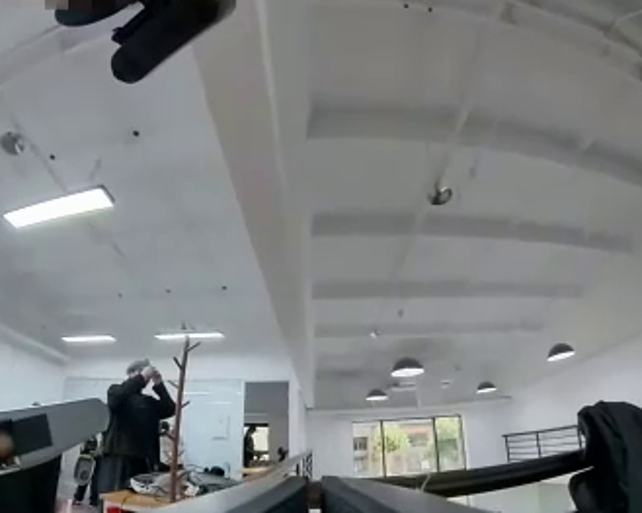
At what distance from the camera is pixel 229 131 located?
3.427 feet

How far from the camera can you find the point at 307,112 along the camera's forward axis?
97.73 inches

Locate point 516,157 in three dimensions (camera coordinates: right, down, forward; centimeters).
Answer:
(200.2, -112.5, 283.8)

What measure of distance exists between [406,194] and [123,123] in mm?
2884

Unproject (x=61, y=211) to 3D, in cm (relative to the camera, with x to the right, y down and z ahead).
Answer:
(-205.8, -48.0, 197.3)

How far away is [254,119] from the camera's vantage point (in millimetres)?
1022

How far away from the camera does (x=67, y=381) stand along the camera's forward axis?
185.16 inches

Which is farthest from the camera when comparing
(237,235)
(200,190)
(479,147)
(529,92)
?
(237,235)

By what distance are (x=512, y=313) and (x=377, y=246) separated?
363.5 cm

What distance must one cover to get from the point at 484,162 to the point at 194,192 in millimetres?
3075

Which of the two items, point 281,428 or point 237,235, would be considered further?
point 281,428

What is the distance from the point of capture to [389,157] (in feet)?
9.57

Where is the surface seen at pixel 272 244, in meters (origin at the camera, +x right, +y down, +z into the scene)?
(-0.259, -0.067, 1.588)

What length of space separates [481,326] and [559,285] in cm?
176.0

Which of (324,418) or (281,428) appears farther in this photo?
(324,418)

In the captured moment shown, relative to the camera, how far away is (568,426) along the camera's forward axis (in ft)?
14.70

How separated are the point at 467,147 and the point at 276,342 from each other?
4.66 meters

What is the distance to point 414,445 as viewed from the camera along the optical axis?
570.2 centimetres

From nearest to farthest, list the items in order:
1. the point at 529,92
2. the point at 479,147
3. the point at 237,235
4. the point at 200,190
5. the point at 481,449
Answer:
the point at 529,92 < the point at 479,147 < the point at 200,190 < the point at 237,235 < the point at 481,449

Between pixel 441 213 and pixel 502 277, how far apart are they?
2.04m

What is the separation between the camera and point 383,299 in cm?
489.3

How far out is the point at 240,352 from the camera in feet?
18.04

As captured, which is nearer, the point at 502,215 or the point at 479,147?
the point at 479,147
